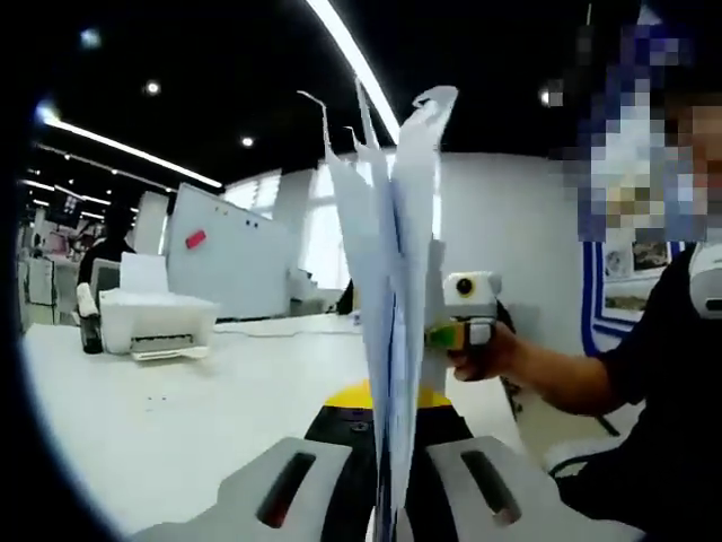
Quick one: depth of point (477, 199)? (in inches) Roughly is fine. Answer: 92 in
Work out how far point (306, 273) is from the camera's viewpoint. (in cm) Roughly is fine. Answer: 248 cm
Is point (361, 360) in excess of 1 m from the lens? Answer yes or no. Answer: No
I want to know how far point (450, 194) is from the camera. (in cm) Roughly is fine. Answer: 245 cm
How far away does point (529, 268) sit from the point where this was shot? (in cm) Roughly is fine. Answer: 208 cm
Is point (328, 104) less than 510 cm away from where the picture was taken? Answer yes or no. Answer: Yes
